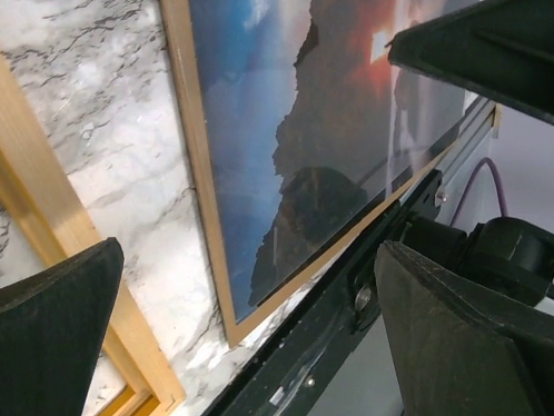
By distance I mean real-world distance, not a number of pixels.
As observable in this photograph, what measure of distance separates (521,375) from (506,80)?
6.57 inches

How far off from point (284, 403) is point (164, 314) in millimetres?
199

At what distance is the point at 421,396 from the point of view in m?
0.109

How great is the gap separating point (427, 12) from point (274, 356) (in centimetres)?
32.5

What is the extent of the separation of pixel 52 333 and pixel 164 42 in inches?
5.43

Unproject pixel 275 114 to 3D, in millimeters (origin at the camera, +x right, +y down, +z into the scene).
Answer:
(-1, -57, 261)

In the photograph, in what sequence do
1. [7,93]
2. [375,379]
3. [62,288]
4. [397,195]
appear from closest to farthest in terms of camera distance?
[62,288] → [7,93] → [397,195] → [375,379]

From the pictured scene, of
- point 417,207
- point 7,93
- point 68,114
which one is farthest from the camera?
point 417,207

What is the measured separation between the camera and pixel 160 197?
0.709ft

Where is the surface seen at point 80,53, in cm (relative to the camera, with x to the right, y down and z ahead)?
(-7.7, -6.0, 16.6)

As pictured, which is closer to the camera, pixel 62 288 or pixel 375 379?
pixel 62 288

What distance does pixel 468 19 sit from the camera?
19.4 cm

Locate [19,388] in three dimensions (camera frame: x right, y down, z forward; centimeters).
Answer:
(-5.2, 3.6, 8.7)

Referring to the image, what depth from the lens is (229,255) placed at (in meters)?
0.265

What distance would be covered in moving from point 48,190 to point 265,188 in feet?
0.468

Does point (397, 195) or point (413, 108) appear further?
point (397, 195)

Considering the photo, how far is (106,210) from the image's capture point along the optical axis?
19.6 cm

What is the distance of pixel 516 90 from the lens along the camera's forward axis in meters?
0.194

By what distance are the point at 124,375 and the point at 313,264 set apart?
169mm

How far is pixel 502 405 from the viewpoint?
0.072 m

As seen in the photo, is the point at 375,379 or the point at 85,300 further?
the point at 375,379

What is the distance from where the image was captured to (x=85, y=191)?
0.185 m

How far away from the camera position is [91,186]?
186 millimetres
